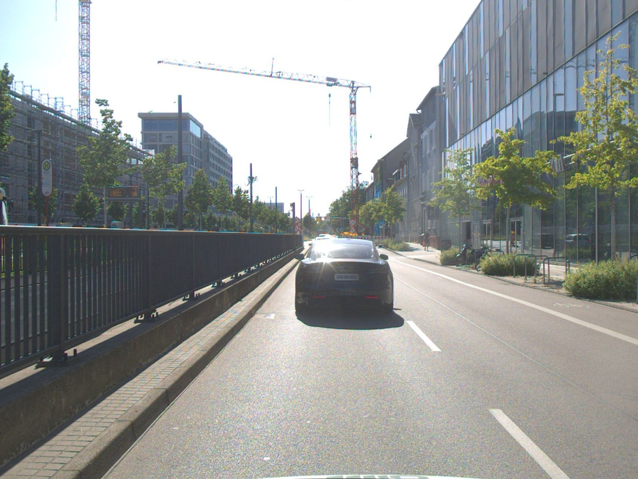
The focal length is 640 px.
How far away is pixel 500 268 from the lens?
26195mm

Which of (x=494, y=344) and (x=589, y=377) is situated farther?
(x=494, y=344)

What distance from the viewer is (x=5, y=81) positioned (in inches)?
665

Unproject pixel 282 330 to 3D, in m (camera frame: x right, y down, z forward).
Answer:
(-0.60, 1.43, 10.65)

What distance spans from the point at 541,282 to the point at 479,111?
1088 inches

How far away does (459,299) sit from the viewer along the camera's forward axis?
51.8 feet

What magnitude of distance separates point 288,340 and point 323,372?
238 cm

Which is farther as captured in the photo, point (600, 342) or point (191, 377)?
point (600, 342)

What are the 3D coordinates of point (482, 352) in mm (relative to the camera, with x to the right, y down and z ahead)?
(2220, 1461, 8689)

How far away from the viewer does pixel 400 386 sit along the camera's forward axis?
6617 mm

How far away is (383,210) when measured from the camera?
240 feet

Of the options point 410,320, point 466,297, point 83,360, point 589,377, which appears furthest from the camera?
point 466,297

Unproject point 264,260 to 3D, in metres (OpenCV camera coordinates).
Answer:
(-1.78, 0.65, 21.40)

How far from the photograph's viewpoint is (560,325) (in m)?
11.2

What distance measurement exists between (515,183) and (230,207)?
34.8 meters

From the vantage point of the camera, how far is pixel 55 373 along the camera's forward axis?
4779 millimetres

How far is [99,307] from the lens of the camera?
5786 mm

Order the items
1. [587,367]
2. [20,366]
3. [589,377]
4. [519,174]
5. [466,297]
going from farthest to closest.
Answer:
[519,174] → [466,297] → [587,367] → [589,377] → [20,366]

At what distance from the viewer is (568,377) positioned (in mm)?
7151

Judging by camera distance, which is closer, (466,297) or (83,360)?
(83,360)

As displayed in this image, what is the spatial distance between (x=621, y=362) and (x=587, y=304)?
6.79 metres

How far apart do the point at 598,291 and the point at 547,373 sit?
10.1 metres

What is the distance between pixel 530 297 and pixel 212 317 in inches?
379
